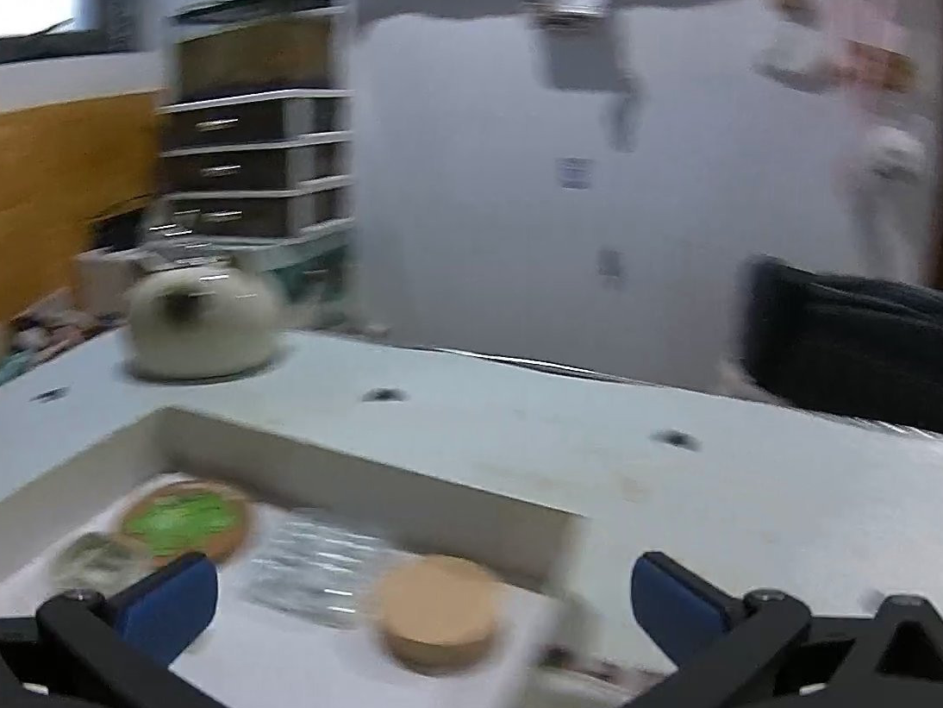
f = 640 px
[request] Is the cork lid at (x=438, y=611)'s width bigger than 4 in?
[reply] no
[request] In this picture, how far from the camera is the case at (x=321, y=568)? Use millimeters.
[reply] 352
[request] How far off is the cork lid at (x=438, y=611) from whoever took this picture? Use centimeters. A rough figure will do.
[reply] 32
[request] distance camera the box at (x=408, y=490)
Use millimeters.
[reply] 378
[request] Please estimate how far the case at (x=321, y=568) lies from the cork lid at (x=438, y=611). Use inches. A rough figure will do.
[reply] 3
